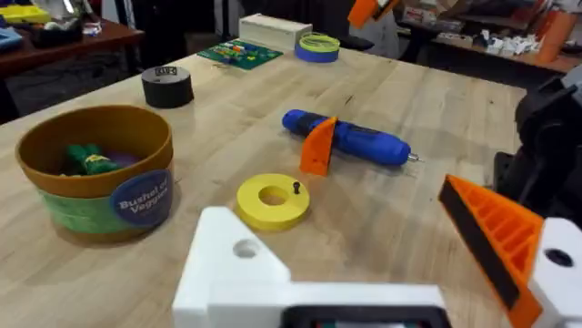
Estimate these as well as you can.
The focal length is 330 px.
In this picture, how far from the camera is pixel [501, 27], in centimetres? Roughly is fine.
That's 176 centimetres.

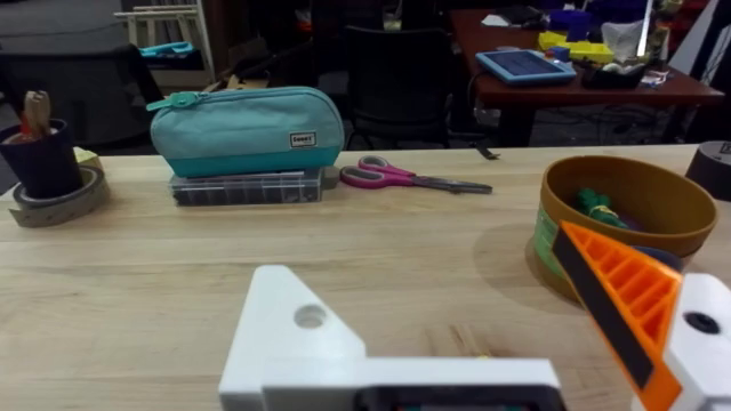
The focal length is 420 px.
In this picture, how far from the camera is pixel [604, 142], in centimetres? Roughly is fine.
That's 275 centimetres.

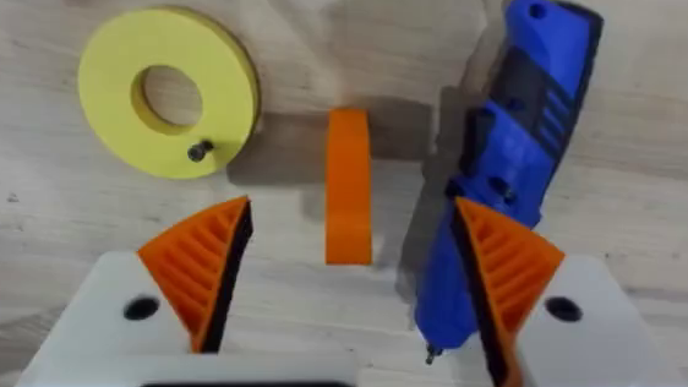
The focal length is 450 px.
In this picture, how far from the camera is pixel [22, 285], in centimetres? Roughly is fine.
That's 30 centimetres.

